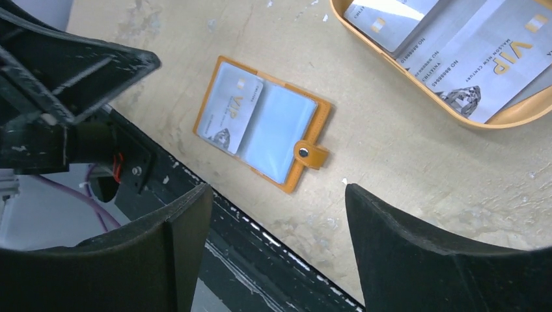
Turn this picture through a full turn: is the tan tray near column 535, row 104 then on the left or right of it?
Answer:
Right
Hit the tan tray near column 535, row 104 from its left side, as seen in the image: would it move toward the picture's middle?
Answer:
No
